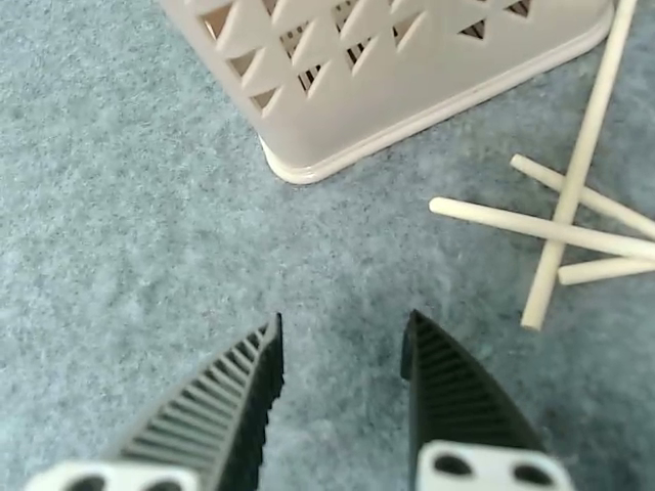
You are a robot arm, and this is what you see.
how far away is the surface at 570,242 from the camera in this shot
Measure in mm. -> ~140 mm
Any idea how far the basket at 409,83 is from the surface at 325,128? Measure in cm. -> ~3.1 cm
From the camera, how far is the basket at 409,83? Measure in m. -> ~0.150 m
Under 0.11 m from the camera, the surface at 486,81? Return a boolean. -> false
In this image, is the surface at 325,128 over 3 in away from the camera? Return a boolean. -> true
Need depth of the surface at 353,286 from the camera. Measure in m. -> ~0.160 m
